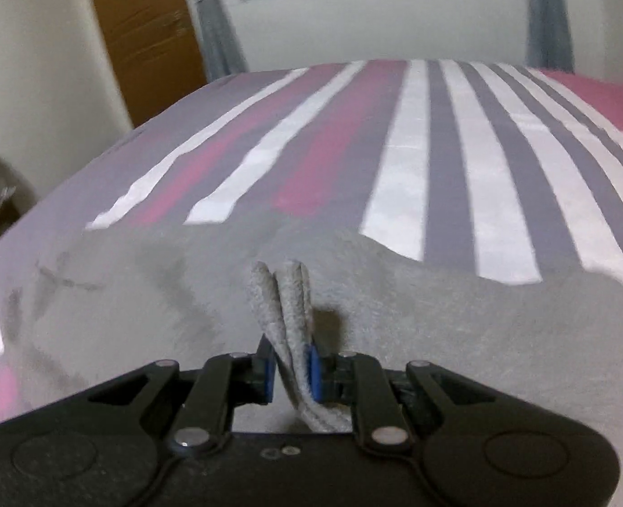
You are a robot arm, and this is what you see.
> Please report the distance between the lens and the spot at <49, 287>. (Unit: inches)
10.5 inches
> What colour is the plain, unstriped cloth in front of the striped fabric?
The plain cloth is grey.
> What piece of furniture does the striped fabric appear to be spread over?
A bed
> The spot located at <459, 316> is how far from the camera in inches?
7.4 inches
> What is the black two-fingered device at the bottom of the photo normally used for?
It is used for gripping and picking up objects.
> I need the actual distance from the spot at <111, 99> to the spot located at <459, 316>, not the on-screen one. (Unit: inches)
109.9 inches
